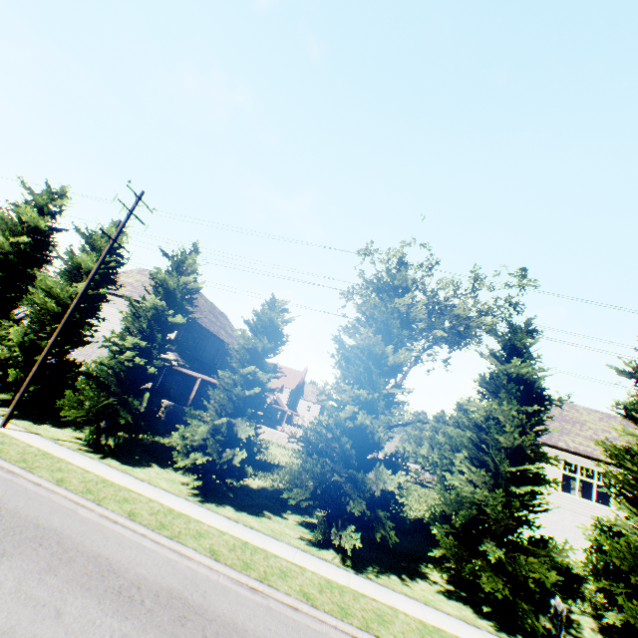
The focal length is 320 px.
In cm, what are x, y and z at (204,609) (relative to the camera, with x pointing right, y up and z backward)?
(-229, -584, -641)

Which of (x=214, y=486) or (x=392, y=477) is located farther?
(x=214, y=486)

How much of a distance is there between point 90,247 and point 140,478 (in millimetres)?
12892

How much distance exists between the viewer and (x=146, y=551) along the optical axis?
7730 millimetres

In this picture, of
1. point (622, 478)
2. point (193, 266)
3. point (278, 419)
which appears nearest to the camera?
point (622, 478)

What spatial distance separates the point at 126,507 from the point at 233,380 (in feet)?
18.4

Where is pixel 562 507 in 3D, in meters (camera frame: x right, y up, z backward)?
(14.73, -11.42, -19.28)

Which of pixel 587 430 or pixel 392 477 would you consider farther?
pixel 587 430

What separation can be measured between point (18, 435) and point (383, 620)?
14.4 meters

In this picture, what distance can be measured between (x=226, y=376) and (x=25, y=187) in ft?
59.0

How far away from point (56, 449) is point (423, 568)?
1528 centimetres

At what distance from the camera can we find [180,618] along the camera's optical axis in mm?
5949

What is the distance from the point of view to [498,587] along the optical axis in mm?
9727

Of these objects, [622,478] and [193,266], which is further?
[193,266]

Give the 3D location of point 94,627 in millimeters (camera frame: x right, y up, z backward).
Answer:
(-3612, -4957, -5125)

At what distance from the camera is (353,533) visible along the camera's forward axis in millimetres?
10312

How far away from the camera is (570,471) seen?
1112 inches

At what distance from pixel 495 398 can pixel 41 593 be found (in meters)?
14.3

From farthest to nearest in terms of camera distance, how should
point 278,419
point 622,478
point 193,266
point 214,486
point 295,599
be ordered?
point 278,419
point 193,266
point 214,486
point 622,478
point 295,599

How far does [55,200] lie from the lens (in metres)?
20.2

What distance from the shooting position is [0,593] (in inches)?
203

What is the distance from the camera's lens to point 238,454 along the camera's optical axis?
43.7 ft

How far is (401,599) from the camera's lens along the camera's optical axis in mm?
9508
